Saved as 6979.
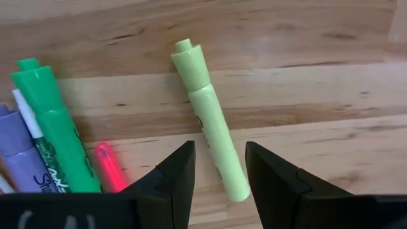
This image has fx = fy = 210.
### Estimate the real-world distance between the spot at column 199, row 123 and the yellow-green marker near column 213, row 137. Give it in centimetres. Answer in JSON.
{"answer_cm": 1.3}

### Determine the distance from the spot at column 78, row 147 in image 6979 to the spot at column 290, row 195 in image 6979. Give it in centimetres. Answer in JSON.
{"answer_cm": 12.6}

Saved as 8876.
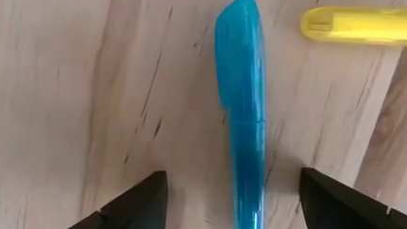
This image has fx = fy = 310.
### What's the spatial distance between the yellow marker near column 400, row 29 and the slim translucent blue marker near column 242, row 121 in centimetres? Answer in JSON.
{"answer_cm": 5.1}

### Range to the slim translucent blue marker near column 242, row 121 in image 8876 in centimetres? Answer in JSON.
{"answer_cm": 9.1}

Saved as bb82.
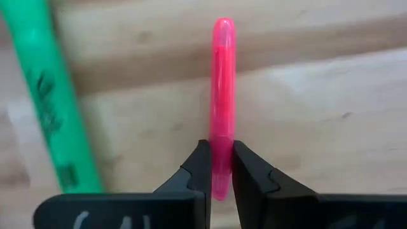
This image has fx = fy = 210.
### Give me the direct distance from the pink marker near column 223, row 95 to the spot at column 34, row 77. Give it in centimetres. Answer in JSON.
{"answer_cm": 8.3}

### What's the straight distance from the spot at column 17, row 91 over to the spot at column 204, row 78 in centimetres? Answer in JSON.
{"answer_cm": 10.0}

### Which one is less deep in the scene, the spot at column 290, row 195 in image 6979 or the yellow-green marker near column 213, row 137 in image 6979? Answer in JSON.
{"answer": "spot at column 290, row 195 in image 6979"}

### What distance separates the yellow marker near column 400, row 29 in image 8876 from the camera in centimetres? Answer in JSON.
{"answer_cm": 8.5}

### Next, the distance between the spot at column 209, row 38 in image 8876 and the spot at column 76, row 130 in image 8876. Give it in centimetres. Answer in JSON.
{"answer_cm": 5.0}

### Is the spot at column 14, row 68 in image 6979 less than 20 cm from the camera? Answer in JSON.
{"answer": true}

